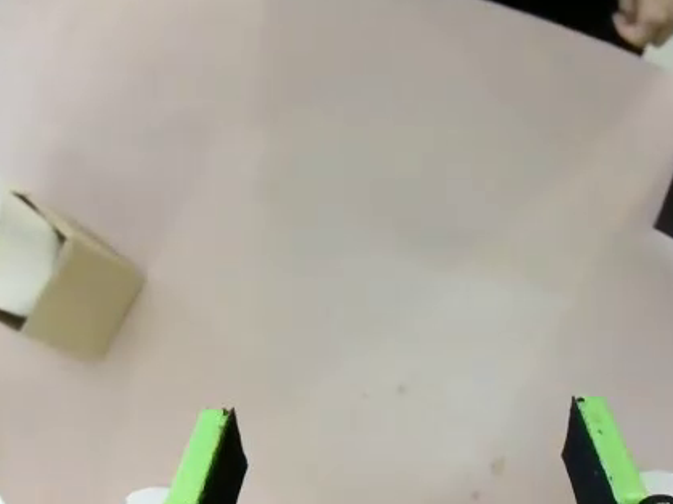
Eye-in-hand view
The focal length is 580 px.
Of the point at <172, 169> and the point at <2, 15>, which is a longer way from the camera? point at <2, 15>
What's the camera depth reading for the point at <47, 331> (centimetres)? Digits only. 40.1
How much is the distance from the point at <47, 331> to the point at <461, 127> (centimetres)? Digits only. 34.7
How long would a straight line from the point at <172, 169> to the point at <338, 87> be (centimetres)? Digits only. 16.2
